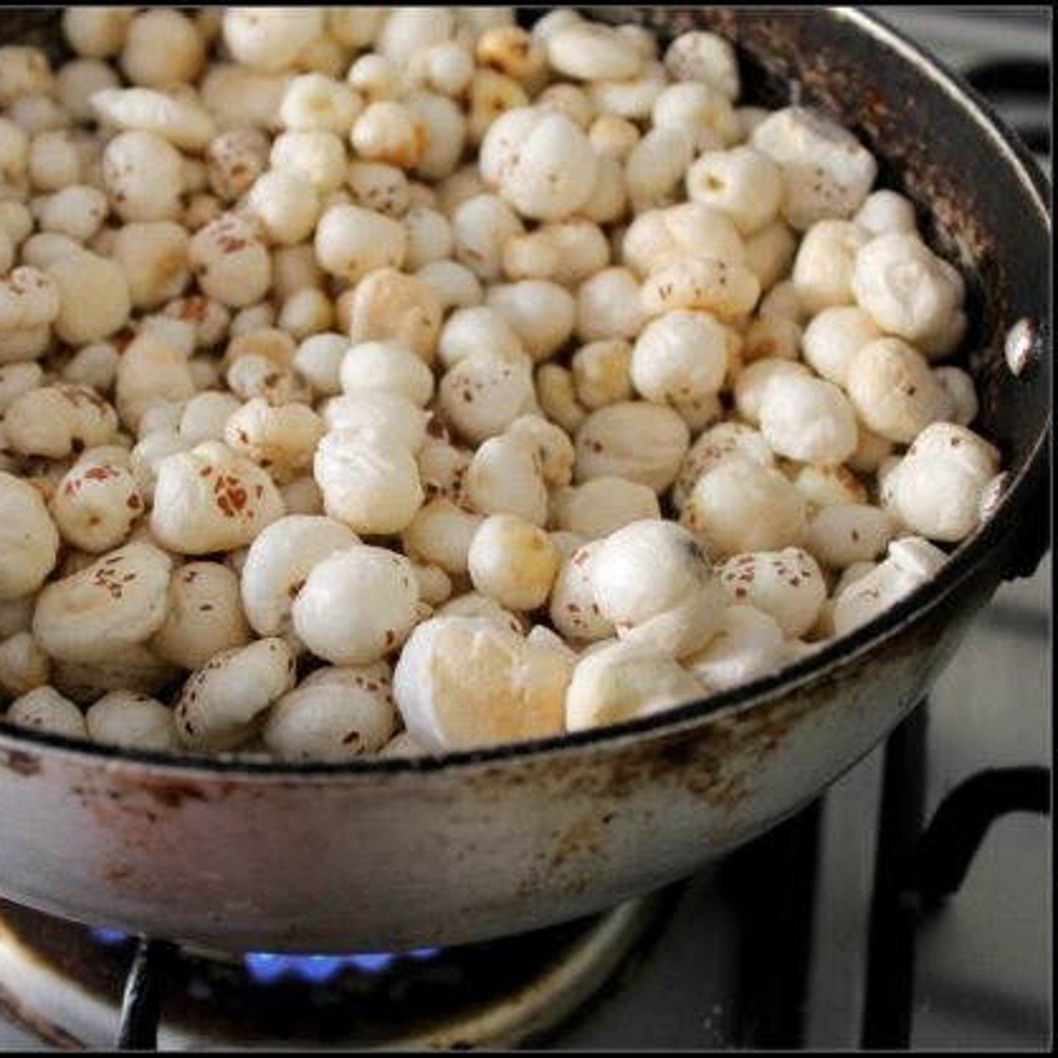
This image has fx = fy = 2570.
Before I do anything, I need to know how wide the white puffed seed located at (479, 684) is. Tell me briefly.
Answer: I'd put it at 27 mm.
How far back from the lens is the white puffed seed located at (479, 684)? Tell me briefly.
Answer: 408 mm, roughly.
